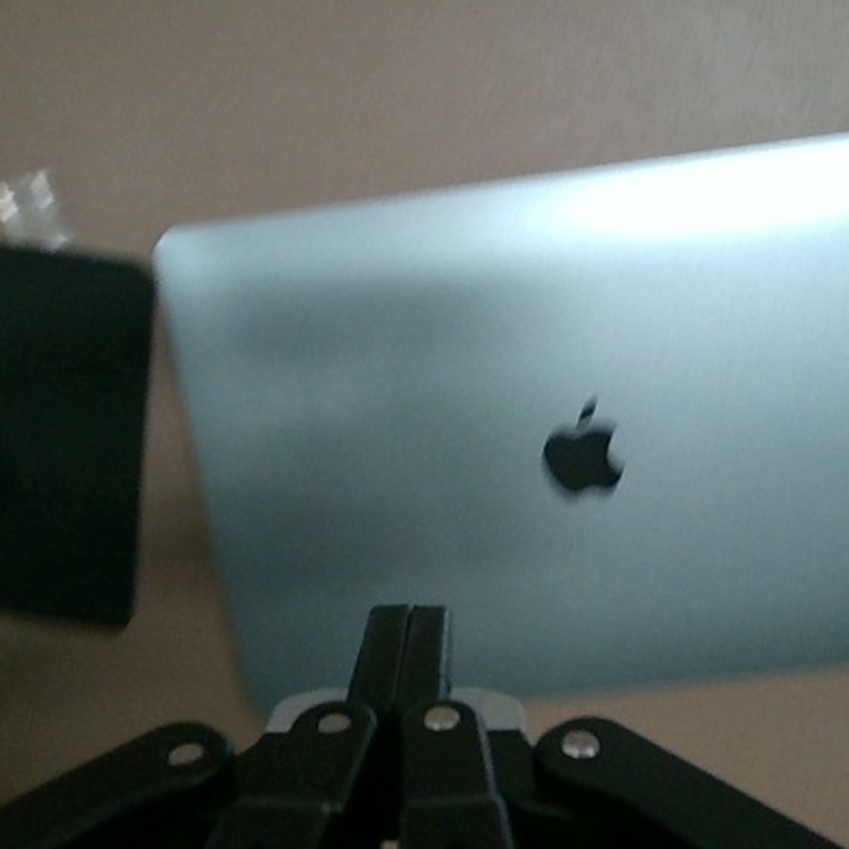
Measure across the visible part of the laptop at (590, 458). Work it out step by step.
Actual span ≈ 21.1 cm
Endpoints: (553, 174), (620, 685)
Apparent span = √((620 − 553)² + (685 − 174)²) = 515 px
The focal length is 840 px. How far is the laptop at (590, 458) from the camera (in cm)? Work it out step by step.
Distance = focal length × actual span / apparent span = 840 × 21.1 / 515 = 34.4 cm
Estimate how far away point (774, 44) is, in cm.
30.8
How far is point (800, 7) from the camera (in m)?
0.306
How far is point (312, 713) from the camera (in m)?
0.119
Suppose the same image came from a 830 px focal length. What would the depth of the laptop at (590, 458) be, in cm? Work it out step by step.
Distance = focal length × actual span / apparent span = 830 × 21.1 / 515 = 34.0 cm
